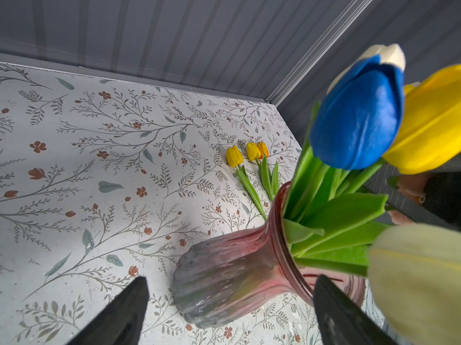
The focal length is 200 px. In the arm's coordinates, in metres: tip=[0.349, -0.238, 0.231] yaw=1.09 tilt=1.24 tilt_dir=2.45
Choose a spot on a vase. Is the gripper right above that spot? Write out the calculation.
Vase: pixel (237, 268)
Spot straight below the gripper: (133, 326)
Offset right in the image ≈ 0.057 m
Offset up in the image ≈ 0.035 m
Image right, in the arm's axes = (cos(yaw), sin(yaw)) = (cos(1.09), sin(1.09)) = (0.462, 0.887)
Image up, in the arm's axes = (-sin(yaw), cos(yaw)) = (-0.887, 0.462)
Move = offset right × image right + offset up × image up = 0.057 × (0.462, 0.887) + 0.035 × (-0.887, 0.462) = (-0.005, 0.067) m
New position = tip + move = (0.349, -0.238) + (-0.005, 0.067) = (0.344, -0.171) m
Length of the move = √((-0.005)² + 0.067²) = 0.067 m
Lined up (within 0.02 m)? 0.067 ≥ 0.02, so no
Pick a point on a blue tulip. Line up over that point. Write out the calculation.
Blue tulip: pixel (356, 124)
Spot straight below the gripper: (133, 326)
Offset right in the image ≈ 0.009 m
Offset up in the image ≈ 0.037 m
Image right, in the arm's axes = (cos(yaw), sin(yaw)) = (cos(1.09), sin(1.09)) = (0.462, 0.887)
Image up, in the arm's axes = (-sin(yaw), cos(yaw)) = (-0.887, 0.462)
Move = offset right × image right + offset up × image up = 0.009 × (0.462, 0.887) + 0.037 × (-0.887, 0.462) = (-0.029, 0.025) m
New position = tip + move = (0.349, -0.238) + (-0.029, 0.025) = (0.320, -0.213) m
Length of the move = √((-0.029)² + 0.025²) = 0.038 m
Lined up before the move (within 0.02 m)? 0.038 ≥ 0.02, so no
